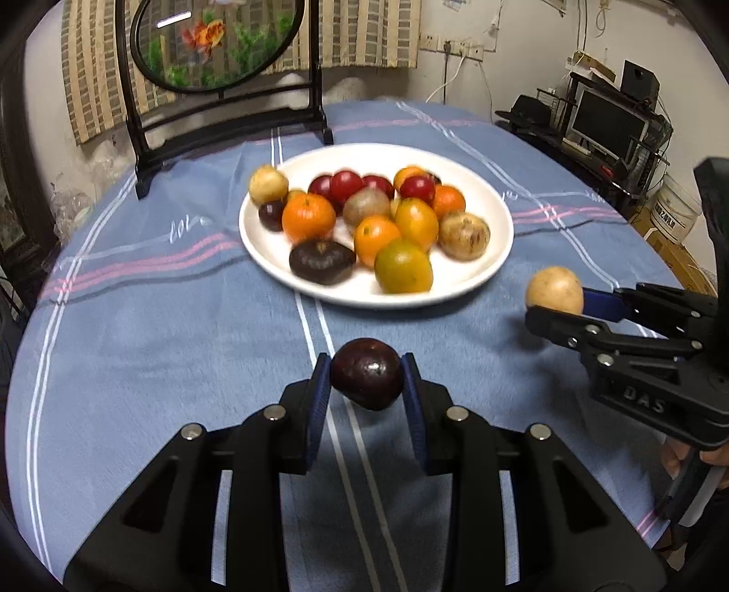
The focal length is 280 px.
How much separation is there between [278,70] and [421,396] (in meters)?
1.138

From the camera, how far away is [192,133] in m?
0.375

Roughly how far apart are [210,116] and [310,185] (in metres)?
0.992

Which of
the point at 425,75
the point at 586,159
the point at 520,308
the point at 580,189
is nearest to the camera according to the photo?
the point at 520,308

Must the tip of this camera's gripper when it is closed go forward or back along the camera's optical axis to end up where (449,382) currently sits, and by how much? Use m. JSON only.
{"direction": "forward", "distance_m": 0.036}

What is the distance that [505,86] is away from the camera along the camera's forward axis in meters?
1.010

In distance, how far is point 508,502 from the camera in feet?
0.362

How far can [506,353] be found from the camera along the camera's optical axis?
0.586 feet

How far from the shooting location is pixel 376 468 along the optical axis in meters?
0.131

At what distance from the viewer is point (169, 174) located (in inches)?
14.85

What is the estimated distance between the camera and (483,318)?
0.199 m

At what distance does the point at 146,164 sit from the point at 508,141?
2.279ft

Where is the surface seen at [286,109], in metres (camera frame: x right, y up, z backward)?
(-0.142, 0.327, -0.420)

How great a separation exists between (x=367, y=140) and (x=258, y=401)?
0.422 m

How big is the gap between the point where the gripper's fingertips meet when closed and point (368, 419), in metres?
0.046

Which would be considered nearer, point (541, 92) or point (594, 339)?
point (594, 339)

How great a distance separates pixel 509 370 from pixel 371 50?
1042 mm

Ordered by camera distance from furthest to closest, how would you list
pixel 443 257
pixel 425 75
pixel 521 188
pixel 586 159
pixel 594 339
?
pixel 425 75 > pixel 586 159 > pixel 521 188 > pixel 443 257 > pixel 594 339

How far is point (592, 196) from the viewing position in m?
0.348

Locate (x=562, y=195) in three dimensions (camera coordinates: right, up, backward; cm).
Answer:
(30.2, 14.3, -33.1)

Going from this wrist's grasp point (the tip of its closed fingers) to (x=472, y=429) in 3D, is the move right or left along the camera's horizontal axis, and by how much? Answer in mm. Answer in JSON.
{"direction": "right", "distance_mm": 31}

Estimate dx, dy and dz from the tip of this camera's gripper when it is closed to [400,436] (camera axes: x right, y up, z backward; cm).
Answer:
(2.1, -5.0, -1.3)

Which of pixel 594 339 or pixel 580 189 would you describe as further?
pixel 580 189

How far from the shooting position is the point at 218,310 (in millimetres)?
197

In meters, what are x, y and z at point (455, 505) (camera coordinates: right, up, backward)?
(0.020, -0.048, -0.046)

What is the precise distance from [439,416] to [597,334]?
0.088 metres

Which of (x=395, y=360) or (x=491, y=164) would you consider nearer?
(x=395, y=360)
